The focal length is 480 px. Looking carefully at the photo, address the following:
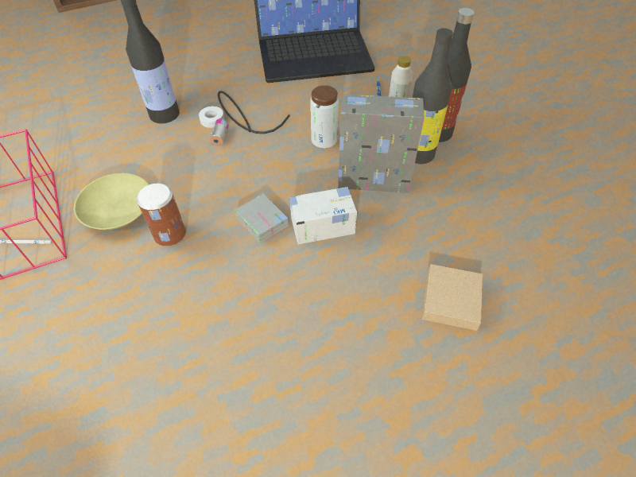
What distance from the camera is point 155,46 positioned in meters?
1.07

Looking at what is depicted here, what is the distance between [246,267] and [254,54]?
74.1 cm

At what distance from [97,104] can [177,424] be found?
34.84 inches

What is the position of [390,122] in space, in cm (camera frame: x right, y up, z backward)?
(13.8, 22.0, -91.1)

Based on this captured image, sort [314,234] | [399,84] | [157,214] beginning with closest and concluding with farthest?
[157,214] → [314,234] → [399,84]

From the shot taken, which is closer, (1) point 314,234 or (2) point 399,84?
(1) point 314,234

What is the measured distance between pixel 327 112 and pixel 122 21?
876 millimetres

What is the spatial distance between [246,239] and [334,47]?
71.2cm

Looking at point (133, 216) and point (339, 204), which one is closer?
point (339, 204)

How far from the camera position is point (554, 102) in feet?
4.10

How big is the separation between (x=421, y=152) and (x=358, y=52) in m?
0.46

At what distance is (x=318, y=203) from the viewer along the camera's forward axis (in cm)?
95.0

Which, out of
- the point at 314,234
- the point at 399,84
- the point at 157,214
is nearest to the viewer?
the point at 157,214

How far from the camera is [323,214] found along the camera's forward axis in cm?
93.3

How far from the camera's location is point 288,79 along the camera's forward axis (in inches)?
51.55

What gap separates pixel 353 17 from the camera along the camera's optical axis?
142.1cm

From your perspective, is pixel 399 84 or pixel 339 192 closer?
pixel 339 192

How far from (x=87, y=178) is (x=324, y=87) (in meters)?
0.57

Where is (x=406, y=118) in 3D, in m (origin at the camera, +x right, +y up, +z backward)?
(0.166, 0.224, -0.902)

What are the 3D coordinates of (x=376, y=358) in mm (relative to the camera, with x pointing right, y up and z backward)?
(101, -206, -829)

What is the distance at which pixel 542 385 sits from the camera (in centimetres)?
79.9

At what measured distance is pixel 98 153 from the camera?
1144mm

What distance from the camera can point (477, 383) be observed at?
801 millimetres
